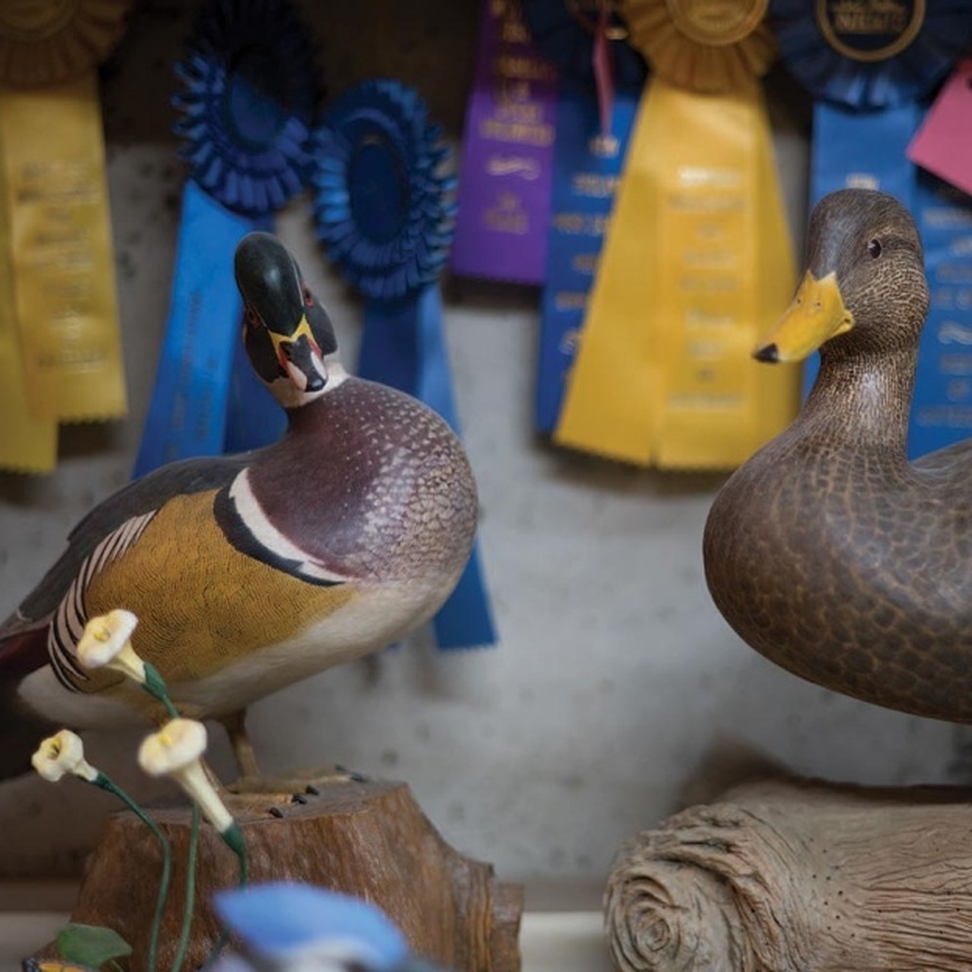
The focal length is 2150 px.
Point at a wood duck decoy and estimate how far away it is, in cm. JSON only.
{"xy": [229, 561], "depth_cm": 109.7}
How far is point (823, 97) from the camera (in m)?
1.30
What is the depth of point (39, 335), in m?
1.29
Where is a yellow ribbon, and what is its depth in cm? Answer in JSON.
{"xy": [0, 337], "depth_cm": 130.4}
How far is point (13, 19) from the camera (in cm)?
127.0
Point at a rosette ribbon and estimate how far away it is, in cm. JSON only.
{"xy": [396, 267], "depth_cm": 128.6}
